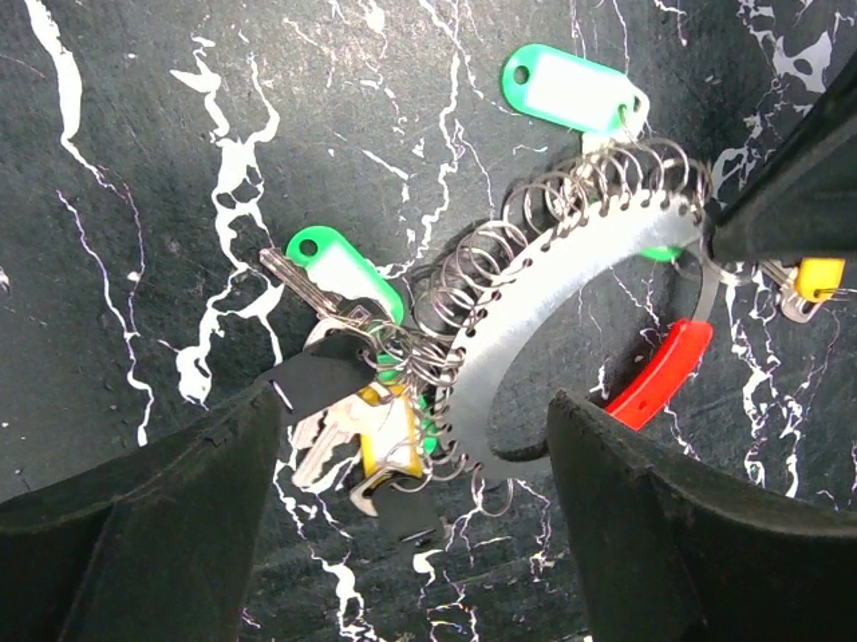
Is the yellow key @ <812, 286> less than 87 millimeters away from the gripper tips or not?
no
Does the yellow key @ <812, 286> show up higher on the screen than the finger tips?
yes
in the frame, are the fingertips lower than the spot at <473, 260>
yes
